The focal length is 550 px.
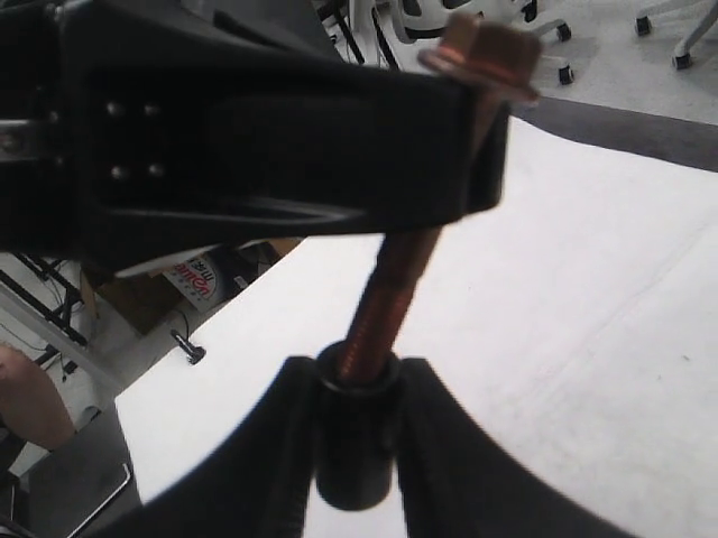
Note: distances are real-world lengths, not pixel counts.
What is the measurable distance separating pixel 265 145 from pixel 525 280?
0.46m

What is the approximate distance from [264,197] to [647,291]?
43.0 centimetres

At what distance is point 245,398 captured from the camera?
1.911ft

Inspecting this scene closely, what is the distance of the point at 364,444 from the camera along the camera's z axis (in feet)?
0.36

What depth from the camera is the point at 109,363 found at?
210.5 cm

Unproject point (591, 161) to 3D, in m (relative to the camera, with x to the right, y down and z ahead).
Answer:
(0.243, -0.088, 0.586)

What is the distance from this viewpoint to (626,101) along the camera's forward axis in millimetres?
1823

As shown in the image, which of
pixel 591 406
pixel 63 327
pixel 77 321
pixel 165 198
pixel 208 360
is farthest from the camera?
pixel 77 321

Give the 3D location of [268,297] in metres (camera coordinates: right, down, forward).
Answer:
(-0.116, 0.065, 0.692)

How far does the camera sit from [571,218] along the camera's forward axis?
0.54 m

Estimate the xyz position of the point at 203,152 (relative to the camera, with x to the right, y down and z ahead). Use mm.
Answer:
(-28, -16, 98)

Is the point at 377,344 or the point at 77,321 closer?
the point at 377,344

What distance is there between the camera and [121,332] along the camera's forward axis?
2.23 meters

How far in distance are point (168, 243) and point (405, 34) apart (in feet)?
7.12

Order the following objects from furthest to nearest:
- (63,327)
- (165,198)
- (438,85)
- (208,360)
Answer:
1. (63,327)
2. (208,360)
3. (165,198)
4. (438,85)

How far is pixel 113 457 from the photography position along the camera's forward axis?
23.88 inches

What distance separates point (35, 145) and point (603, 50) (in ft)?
7.67

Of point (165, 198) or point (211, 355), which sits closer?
point (165, 198)

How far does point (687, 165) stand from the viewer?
521mm

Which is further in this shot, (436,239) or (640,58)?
(640,58)

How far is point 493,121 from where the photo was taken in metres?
0.09

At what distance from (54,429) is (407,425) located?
1.64 m

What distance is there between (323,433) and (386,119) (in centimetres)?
6.5
